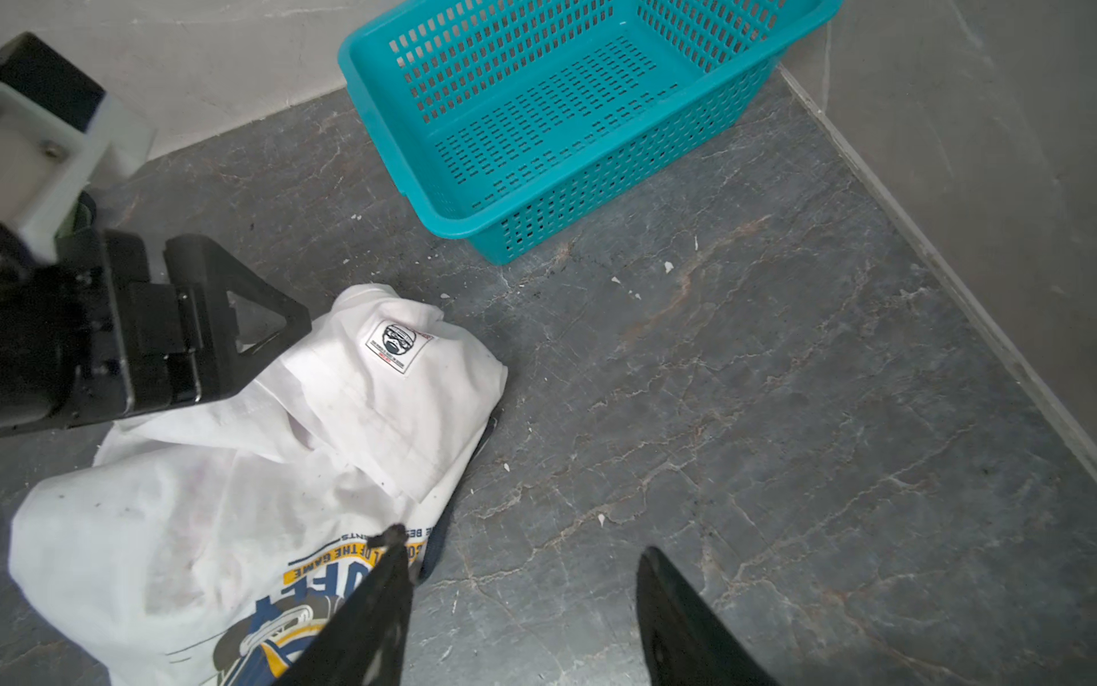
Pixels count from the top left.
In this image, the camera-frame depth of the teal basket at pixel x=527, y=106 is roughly 44 centimeters.
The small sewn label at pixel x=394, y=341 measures 3 centimeters across.
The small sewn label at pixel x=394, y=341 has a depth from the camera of 25 centimeters.
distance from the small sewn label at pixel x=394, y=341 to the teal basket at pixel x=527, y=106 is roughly 33 centimeters
